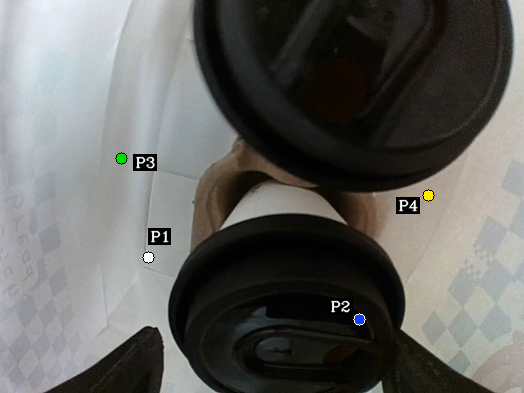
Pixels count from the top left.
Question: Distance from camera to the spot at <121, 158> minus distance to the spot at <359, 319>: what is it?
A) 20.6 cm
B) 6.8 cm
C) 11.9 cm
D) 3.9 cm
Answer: C) 11.9 cm

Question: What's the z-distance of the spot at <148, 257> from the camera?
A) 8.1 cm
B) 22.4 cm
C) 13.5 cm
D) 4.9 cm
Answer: B) 22.4 cm

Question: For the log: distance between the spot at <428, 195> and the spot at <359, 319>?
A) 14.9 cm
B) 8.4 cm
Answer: A) 14.9 cm

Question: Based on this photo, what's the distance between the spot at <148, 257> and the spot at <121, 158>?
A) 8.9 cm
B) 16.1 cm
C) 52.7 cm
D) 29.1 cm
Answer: A) 8.9 cm

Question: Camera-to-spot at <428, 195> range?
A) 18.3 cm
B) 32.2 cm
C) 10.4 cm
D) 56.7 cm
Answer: A) 18.3 cm

